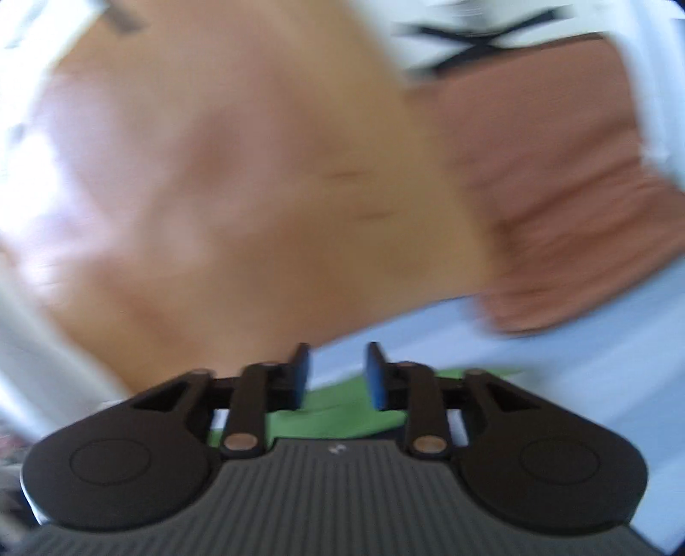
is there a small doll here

no

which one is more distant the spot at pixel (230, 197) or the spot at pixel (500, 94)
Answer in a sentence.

Looking at the spot at pixel (230, 197) and the spot at pixel (500, 94), the one further back is the spot at pixel (230, 197).

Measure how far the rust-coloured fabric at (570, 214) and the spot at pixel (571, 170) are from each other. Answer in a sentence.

The segment joining the rust-coloured fabric at (570, 214) and the spot at pixel (571, 170) has a length of 57 millimeters.

